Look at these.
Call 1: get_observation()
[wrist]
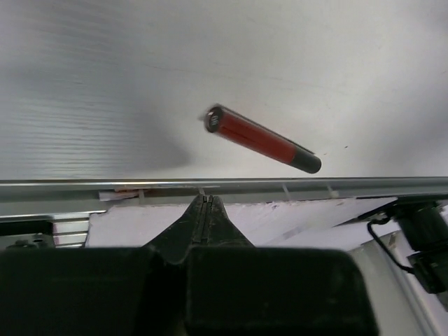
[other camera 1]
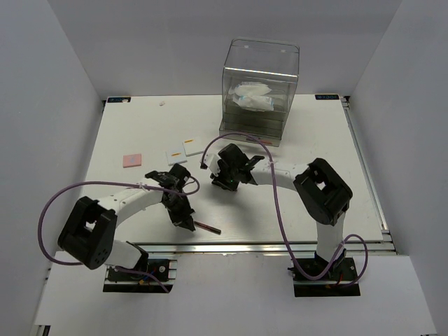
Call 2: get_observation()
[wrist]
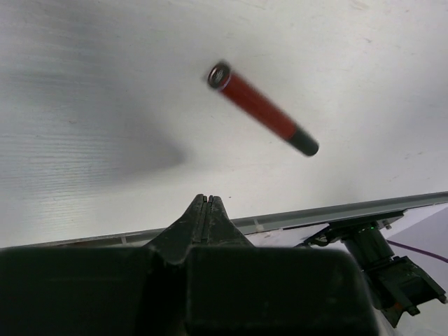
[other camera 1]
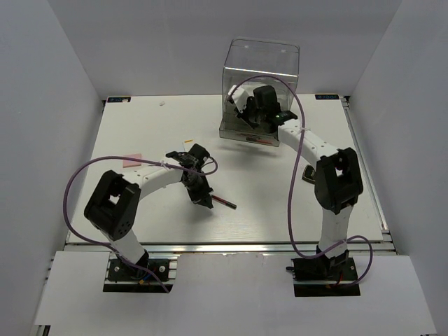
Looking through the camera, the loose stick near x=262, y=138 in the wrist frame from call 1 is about 15 cm away.
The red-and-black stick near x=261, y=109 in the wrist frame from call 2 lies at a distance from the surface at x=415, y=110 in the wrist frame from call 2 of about 14 cm.
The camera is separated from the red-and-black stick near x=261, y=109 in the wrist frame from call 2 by 15 cm.
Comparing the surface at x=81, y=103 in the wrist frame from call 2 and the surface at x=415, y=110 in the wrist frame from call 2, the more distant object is the surface at x=415, y=110 in the wrist frame from call 2.
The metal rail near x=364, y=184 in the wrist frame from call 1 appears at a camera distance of 31 cm.
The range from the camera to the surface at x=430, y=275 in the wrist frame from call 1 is 39 cm.
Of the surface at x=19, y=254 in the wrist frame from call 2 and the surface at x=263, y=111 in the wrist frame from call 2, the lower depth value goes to the surface at x=19, y=254 in the wrist frame from call 2.
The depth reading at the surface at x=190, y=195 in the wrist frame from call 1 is 22 cm.
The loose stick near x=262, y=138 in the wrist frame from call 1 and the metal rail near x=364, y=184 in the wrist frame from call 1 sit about 21 cm from each other.
